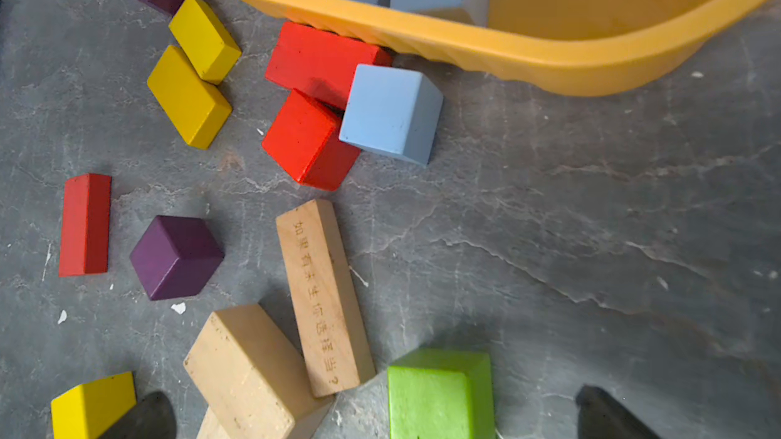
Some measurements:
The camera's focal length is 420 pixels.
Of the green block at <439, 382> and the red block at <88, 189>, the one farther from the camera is the red block.
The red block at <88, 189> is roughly 3.0 centimetres across.
